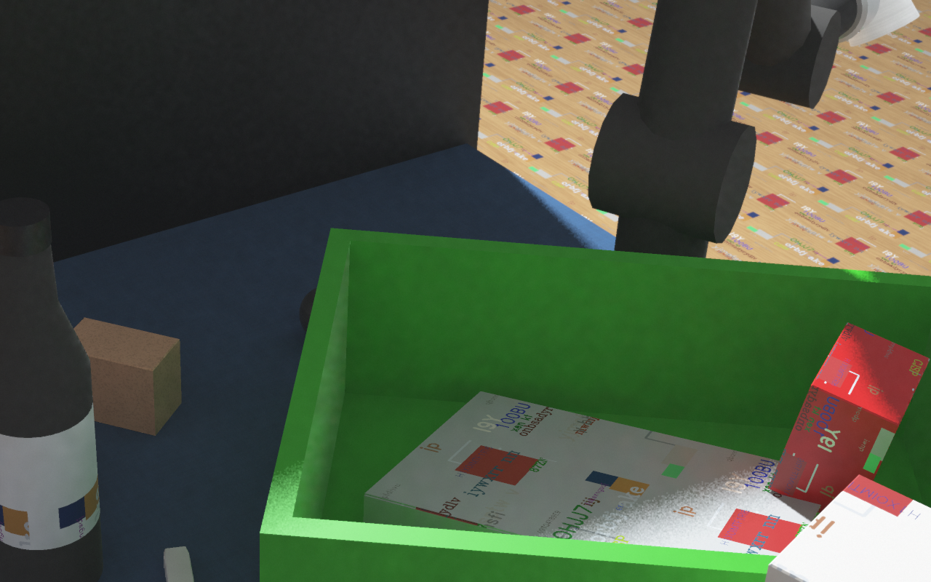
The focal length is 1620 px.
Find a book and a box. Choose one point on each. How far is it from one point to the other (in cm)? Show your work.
Book: pixel (585, 484), depth ≈ 94.0 cm
Box: pixel (848, 416), depth ≈ 89.5 cm
Difference in the image plane ≈ 14.8 cm
Depth difference = 94.0 - 89.5 = 4.5 cm
Straight-line distance = sqrt(difference in the image plane^2 + depth difference^2) = sqrt(14.8^2 + 4.5^2) = 15.5 cm
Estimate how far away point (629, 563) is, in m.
0.776
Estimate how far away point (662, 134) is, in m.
1.057
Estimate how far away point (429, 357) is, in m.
1.064
